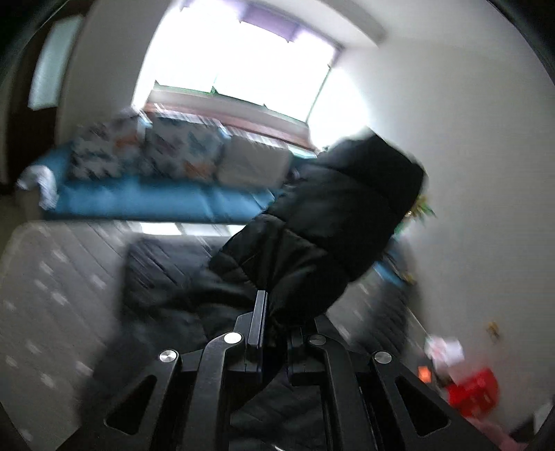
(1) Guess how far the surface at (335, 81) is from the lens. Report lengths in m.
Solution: Approx. 2.83 meters.
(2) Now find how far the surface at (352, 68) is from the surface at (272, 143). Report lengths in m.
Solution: Approx. 2.08 meters.
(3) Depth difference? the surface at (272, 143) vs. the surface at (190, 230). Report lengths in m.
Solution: Approx. 1.58 meters.
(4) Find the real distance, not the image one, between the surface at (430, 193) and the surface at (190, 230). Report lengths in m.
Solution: Approx. 2.13 meters.
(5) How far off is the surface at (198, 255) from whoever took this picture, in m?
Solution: Approx. 0.55 meters.
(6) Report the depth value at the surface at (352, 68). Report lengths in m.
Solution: Approx. 2.47 meters.
